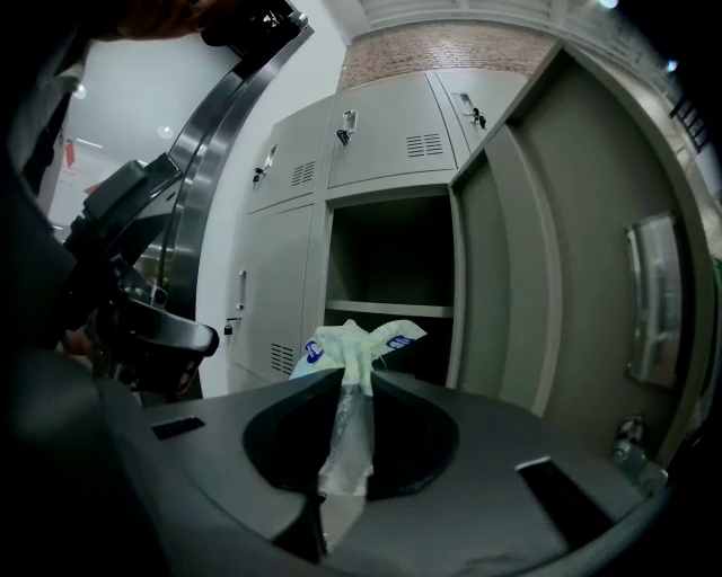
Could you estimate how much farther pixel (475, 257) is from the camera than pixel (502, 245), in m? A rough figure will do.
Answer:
0.06 m
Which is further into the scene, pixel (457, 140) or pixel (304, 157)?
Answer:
pixel (304, 157)
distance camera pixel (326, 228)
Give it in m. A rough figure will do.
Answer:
0.34 m
